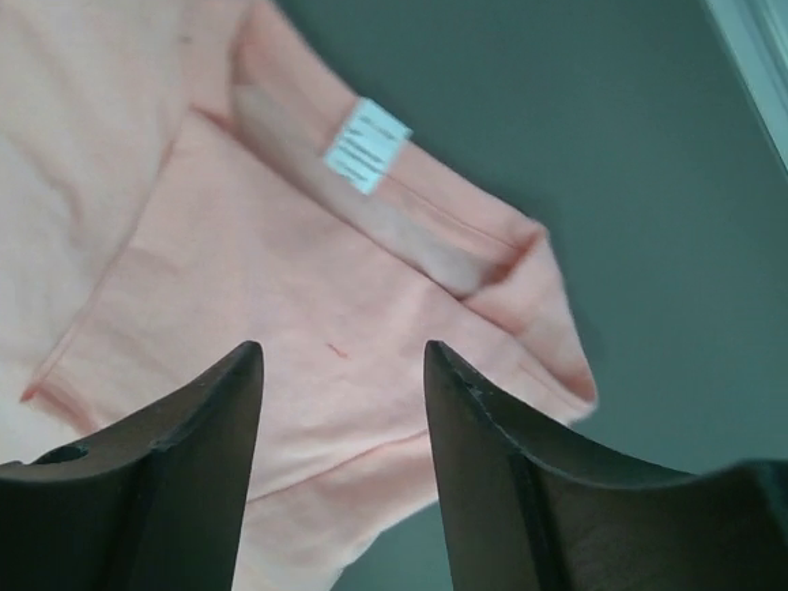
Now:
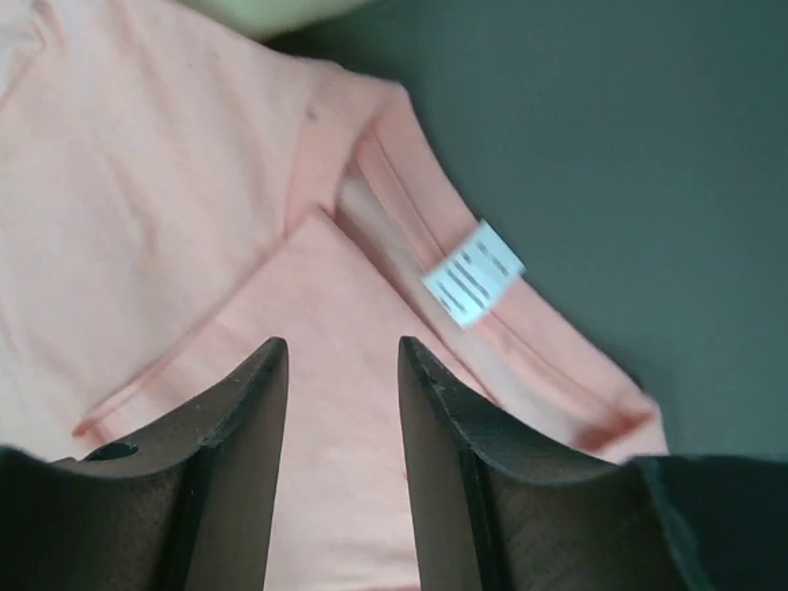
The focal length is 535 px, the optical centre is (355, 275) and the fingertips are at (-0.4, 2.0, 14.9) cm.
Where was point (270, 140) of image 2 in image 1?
[156, 73]
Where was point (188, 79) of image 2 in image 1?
[66, 33]
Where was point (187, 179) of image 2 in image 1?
[92, 134]
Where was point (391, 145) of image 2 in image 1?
[268, 47]
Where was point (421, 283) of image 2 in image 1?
[320, 163]
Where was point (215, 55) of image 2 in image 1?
[84, 2]
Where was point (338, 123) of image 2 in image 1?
[211, 40]
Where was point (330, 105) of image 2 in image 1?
[199, 26]
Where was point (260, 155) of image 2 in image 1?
[151, 90]
